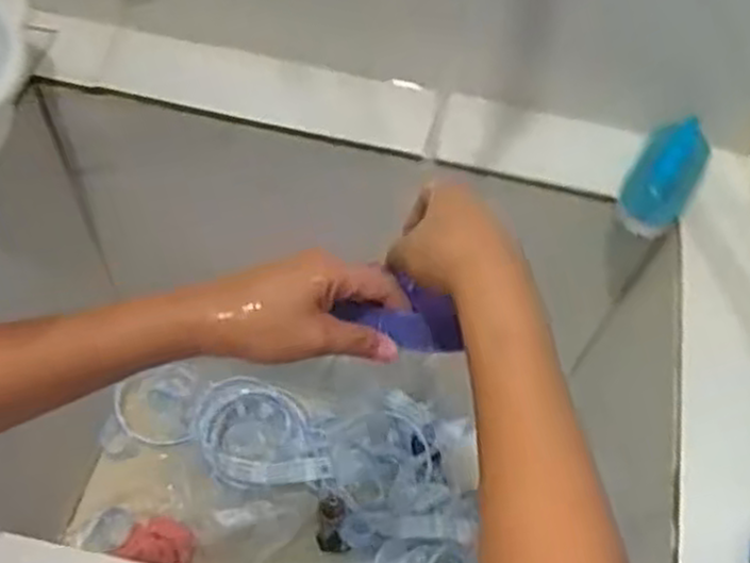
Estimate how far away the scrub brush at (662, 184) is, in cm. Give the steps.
Opposite edges: (698, 119), (631, 233)
Physical size across the line of sight ≈ 11.1 cm
Size in the image = √((698 − 631)² + (233 − 119)²) = 132 px
Focal length ≈ 830 px
Distance = focal length × physical size / size in the image = 830 × 11.1 / 132 = 69.8 cm
